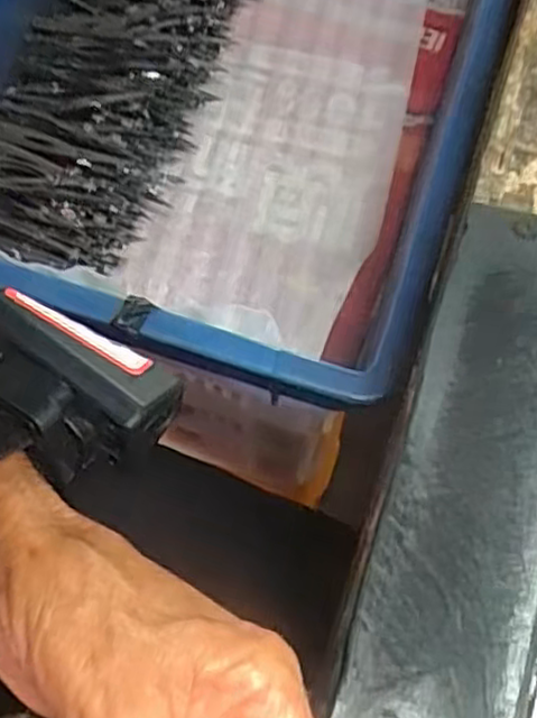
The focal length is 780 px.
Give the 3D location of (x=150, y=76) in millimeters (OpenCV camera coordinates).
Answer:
(-67, -160, 433)

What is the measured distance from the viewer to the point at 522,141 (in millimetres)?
344

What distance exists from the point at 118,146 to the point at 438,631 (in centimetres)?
28.0

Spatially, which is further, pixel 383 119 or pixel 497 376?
pixel 383 119

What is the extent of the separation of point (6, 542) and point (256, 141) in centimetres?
32.1

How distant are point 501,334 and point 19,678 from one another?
20.4 centimetres

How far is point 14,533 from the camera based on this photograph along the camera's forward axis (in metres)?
0.207

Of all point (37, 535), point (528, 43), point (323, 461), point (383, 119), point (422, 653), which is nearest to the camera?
point (37, 535)

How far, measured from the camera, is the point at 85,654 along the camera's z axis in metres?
0.189

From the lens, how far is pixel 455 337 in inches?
11.87

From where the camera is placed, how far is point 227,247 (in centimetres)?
44.2

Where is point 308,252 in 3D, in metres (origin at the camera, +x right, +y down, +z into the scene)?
(0.022, -0.059, 0.437)

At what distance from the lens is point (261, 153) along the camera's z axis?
465 millimetres

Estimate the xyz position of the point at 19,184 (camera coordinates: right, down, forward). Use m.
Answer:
(-0.134, -0.094, 0.407)

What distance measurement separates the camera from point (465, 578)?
274 millimetres

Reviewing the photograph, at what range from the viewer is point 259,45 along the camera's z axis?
48.6 centimetres

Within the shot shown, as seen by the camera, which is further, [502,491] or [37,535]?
[502,491]

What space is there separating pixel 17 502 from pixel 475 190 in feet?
0.754

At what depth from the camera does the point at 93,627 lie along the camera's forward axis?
0.629 ft

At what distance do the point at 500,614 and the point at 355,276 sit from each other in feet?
0.685

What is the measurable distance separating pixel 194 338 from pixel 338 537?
0.177m

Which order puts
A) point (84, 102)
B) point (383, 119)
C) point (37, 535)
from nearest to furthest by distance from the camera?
point (37, 535) → point (84, 102) → point (383, 119)

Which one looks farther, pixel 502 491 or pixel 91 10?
pixel 91 10
